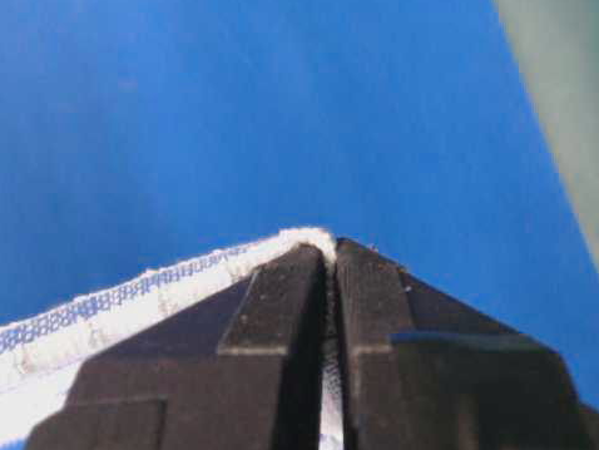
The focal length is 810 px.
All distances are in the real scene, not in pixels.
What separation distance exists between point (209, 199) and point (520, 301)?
5.07 inches

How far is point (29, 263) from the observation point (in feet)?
0.965

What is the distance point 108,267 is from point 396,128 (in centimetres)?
12.8

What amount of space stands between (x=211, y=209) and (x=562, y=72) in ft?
0.547

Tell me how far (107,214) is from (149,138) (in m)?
0.034

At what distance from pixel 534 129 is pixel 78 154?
0.187 metres

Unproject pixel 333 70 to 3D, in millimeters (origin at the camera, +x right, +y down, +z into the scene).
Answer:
(14, -64, 337)

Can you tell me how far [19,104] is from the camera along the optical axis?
0.311 m

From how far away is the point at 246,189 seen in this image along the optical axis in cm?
31.6

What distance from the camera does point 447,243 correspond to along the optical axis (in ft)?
1.060

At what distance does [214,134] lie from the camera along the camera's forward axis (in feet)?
1.051

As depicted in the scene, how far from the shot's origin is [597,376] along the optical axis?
0.317 metres

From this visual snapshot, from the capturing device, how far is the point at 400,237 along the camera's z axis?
321 millimetres

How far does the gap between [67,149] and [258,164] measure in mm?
72

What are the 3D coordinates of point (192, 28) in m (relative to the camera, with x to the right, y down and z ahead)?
(-0.043, -0.080, 0.333)

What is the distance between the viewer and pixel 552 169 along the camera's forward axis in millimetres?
340

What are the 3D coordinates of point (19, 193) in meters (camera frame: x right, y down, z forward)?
(-0.102, -0.011, 0.301)

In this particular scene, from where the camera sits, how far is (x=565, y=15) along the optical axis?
0.362m
